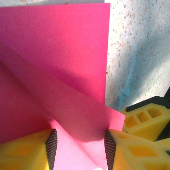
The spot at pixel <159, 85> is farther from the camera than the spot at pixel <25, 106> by 232 millimetres.
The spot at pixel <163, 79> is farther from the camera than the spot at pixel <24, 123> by 238 millimetres.
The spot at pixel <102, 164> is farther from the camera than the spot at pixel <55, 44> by 84 millimetres.
